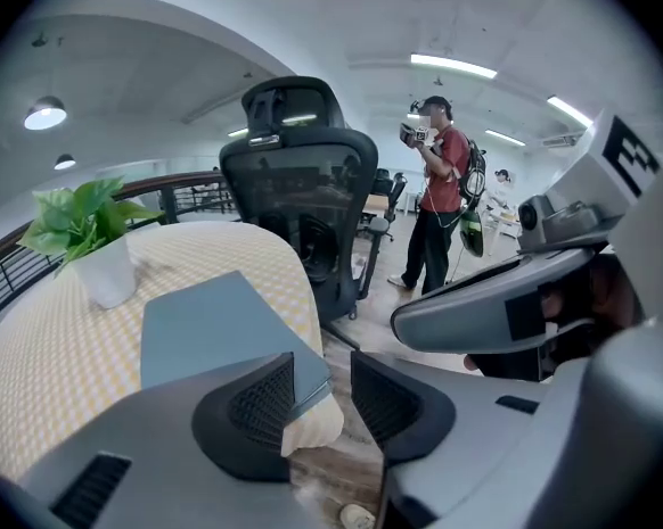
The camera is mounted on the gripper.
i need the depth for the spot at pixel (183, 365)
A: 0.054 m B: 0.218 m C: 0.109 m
C
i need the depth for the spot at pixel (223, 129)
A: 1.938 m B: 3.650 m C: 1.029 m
B
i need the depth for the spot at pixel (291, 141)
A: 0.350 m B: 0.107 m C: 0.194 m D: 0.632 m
A
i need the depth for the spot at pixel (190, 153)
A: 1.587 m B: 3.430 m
B
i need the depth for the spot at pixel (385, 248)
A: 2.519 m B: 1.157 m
A
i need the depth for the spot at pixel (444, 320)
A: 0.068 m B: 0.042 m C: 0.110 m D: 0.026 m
A
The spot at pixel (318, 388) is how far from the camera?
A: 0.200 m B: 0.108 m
B
